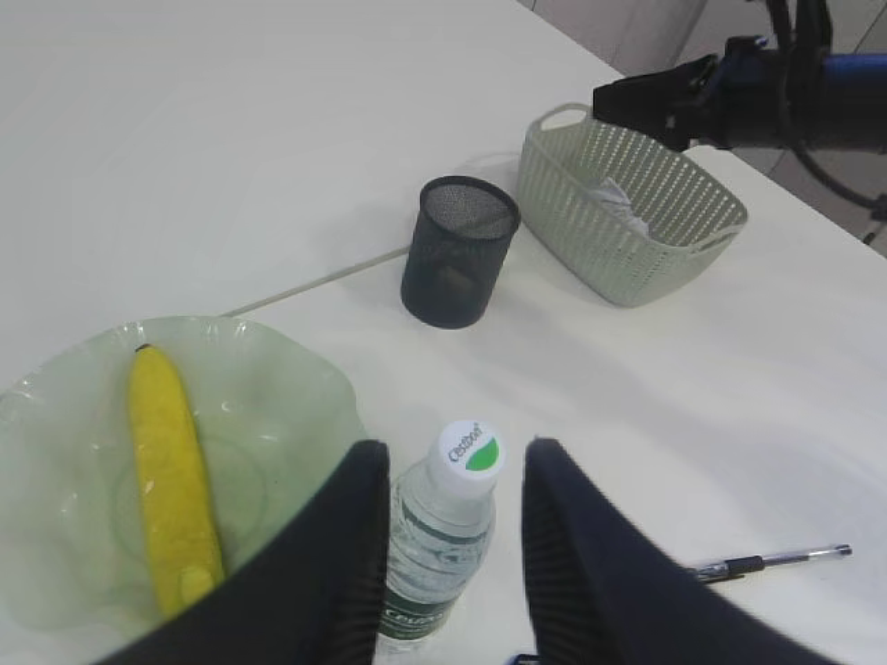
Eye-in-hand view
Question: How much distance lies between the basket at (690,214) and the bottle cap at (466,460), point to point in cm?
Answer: 50.8 cm

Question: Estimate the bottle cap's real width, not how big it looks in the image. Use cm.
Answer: 2.9 cm

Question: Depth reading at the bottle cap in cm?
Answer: 29.0 cm

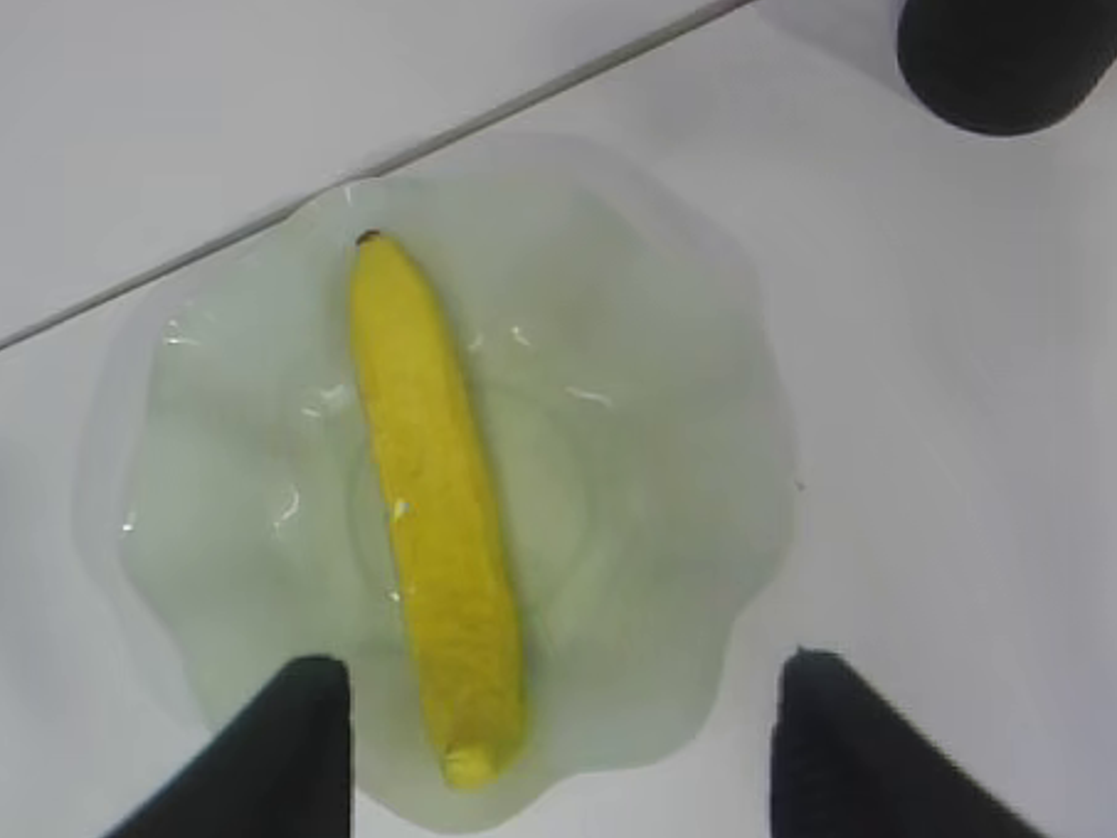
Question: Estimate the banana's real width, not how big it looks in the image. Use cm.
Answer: 3.5 cm

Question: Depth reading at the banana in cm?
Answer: 39.8 cm

